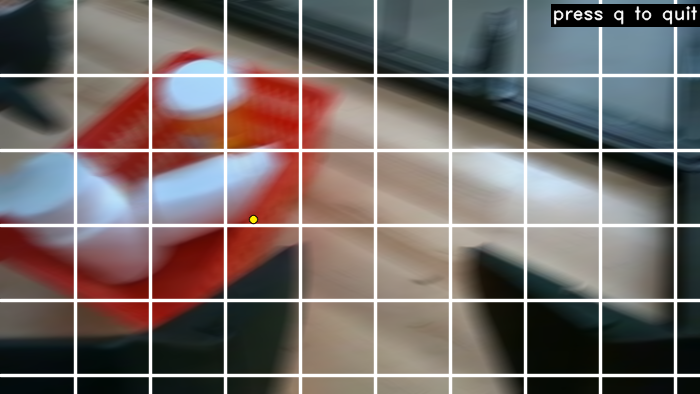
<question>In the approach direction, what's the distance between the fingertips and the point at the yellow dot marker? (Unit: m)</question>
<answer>It's 0.057 meters.</answer>
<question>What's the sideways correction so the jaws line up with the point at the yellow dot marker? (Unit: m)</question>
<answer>Something like 0.059 meters to the left.</answer>
